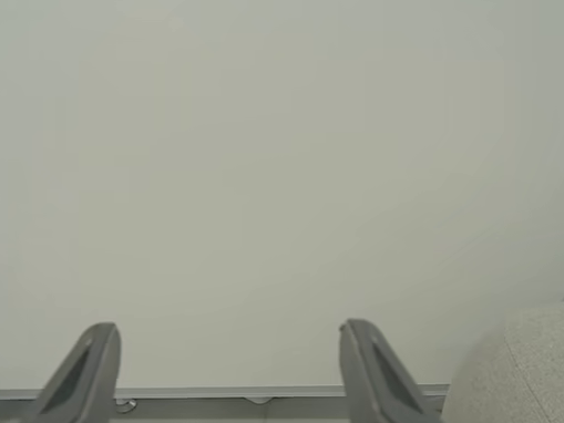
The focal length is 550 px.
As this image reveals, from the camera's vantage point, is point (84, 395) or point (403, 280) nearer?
point (84, 395)

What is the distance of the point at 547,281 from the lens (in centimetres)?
75.1

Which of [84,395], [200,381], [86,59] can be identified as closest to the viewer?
[84,395]

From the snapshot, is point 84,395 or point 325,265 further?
point 325,265

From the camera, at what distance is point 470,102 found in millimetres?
674

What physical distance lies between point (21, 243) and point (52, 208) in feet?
0.248

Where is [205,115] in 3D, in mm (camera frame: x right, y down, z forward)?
(-95, -118, 680)

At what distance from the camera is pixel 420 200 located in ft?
2.351

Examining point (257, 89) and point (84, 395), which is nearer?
point (84, 395)

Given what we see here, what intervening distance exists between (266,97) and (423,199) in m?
0.236

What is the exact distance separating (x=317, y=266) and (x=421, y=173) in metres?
0.179

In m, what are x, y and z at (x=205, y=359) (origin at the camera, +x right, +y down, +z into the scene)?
(-0.114, 0.222, 0.805)

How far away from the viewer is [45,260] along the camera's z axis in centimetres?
75.0

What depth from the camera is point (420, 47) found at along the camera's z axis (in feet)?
2.145

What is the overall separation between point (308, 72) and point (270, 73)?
1.74 inches

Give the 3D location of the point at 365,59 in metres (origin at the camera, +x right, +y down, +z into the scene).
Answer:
(0.094, -0.175, 0.659)

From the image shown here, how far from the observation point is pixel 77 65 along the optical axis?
2.162 ft

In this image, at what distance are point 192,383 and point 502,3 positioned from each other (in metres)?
0.645

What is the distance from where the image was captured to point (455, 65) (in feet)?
2.168

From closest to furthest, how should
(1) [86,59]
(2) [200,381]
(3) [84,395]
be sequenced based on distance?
(3) [84,395] < (1) [86,59] < (2) [200,381]

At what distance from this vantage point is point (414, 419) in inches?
3.35

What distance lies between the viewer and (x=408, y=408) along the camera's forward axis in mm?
88

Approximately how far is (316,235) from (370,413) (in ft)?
2.119
